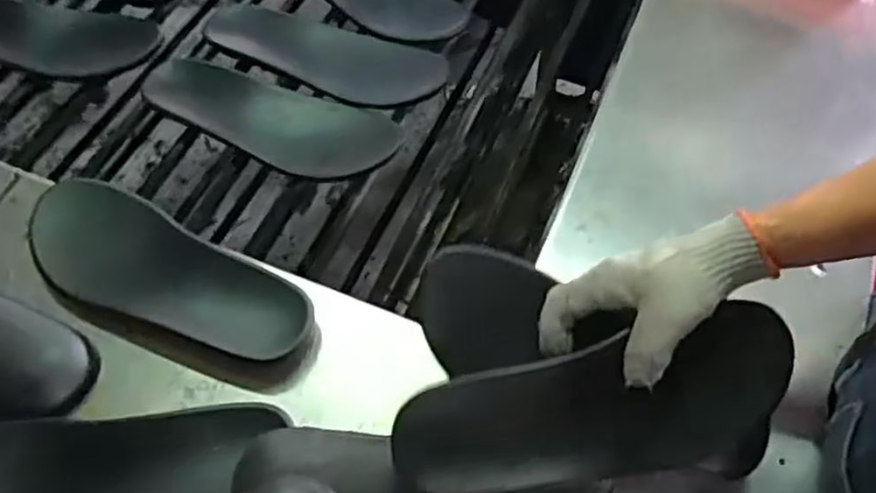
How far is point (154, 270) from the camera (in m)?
0.564
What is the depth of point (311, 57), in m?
0.746
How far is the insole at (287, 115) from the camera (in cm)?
70.4
